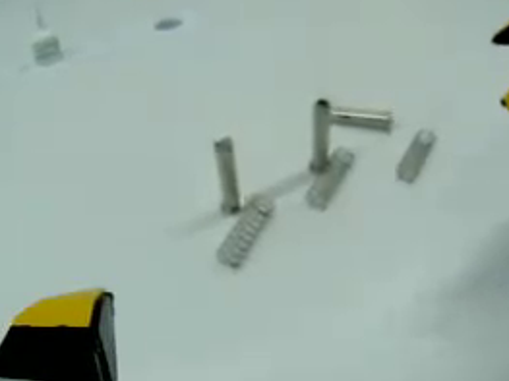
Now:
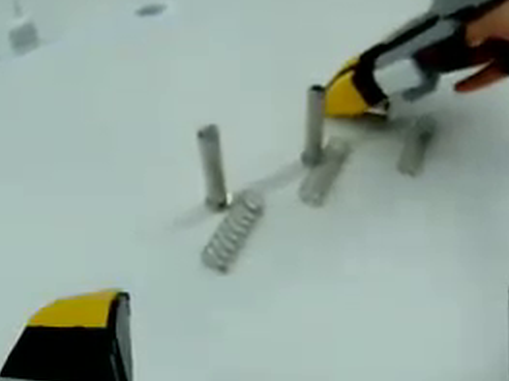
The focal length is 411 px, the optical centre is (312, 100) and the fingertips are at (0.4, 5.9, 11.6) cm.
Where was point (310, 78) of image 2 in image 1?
[316, 93]
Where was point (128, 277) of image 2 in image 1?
[136, 277]
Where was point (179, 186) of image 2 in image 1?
[192, 191]
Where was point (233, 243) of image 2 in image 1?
[246, 243]
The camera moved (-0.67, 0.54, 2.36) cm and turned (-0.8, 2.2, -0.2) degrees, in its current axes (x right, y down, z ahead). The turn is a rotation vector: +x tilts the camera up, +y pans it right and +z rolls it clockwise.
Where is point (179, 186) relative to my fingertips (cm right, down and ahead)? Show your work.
In image 1: (192, 191)
Lens distortion: small
Without the rotation = (192, 191) rotated by (0.8, -2.2, 0.2) degrees = (175, 186)
Parallax in x = 175 - 179 = -4 px, too small to triangulate
Depth ≈ 25.6 cm
Right of the camera ≈ -8.8 cm
Down from the camera ≈ 5.7 cm
From the fingertips = (right, down, depth) - fingertips = (-8.8, 5.7, 25.6) - (0.4, 5.9, 11.6) = (-9.2, -0.2, 14.0) cm
Is that point where the fingertips would close? no
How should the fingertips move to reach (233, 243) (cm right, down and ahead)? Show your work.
In image 1: (246, 243)
Lens distortion: small
Without the rotation = (246, 243) rotated by (0.8, -2.2, 0.2) degrees = (230, 237)
Parallax in y = 237 - 243 = -6 px, too small to triangulate
Depth ≈ 21.7 cm
Right of the camera ≈ -4.4 cm
Down from the camera ≈ 8.0 cm
From the fingertips = (right, down, depth) - fingertips = (-4.4, 8.0, 21.7) - (0.4, 5.9, 11.6) = (-4.8, 2.1, 10.1) cm
Is that point where the fingertips would close? no
